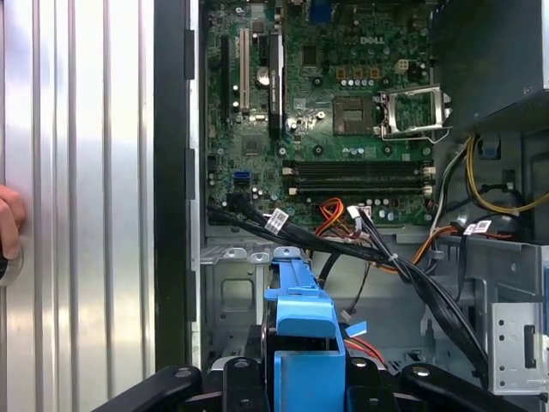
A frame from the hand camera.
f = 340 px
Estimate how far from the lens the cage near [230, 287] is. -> 377 millimetres
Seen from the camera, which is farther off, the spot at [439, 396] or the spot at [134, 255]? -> the spot at [134, 255]
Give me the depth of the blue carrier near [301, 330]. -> 111 millimetres
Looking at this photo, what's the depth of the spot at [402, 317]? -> 384 millimetres
